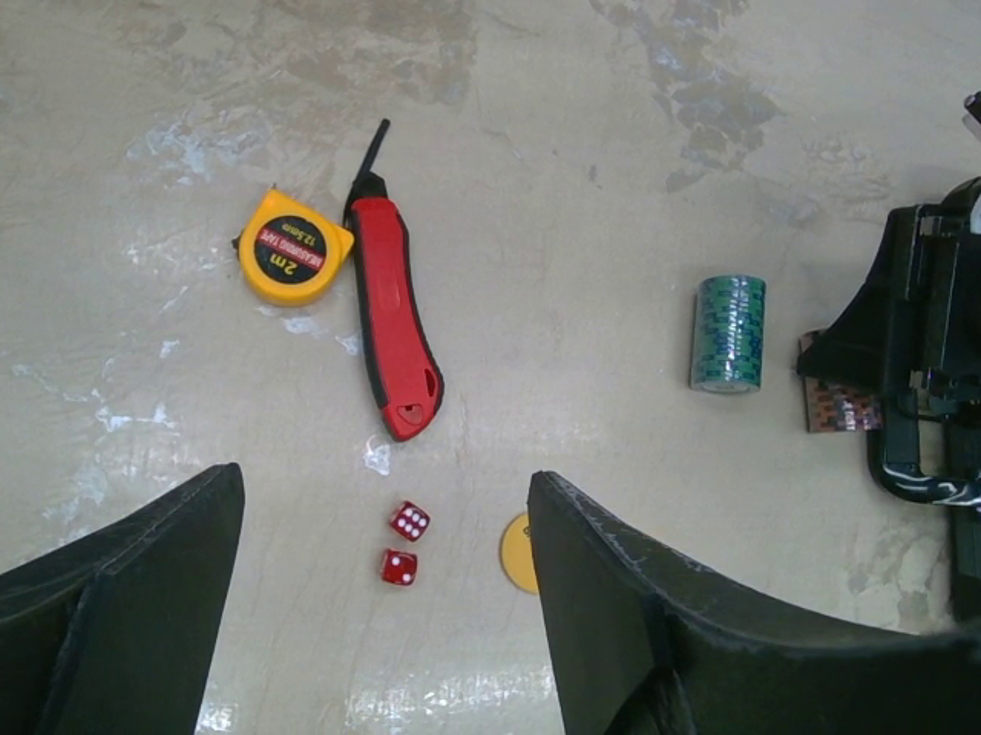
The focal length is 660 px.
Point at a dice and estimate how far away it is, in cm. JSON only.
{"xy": [411, 521], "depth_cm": 36.9}
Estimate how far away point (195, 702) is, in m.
0.116
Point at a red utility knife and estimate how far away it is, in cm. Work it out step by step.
Pixel: (406, 383)
Opposite edges: (361, 167), (417, 433)
Span in the image = √((417 - 361)² + (433 - 167)²) = 272 px
Real span ≈ 16.6 cm
Depth = focal length · real span / span in the image = 660 · 16.6 / 272 = 40.3 cm
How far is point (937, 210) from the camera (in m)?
0.332
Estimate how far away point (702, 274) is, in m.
0.443
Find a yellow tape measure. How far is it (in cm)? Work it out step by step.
Pixel: (293, 248)
Opposite edges: (243, 228), (332, 281)
Span in the image = √((332 - 243)² + (281 - 228)²) = 104 px
Real span ≈ 5.7 cm
Depth = focal length · real span / span in the image = 660 · 5.7 / 104 = 36.2 cm
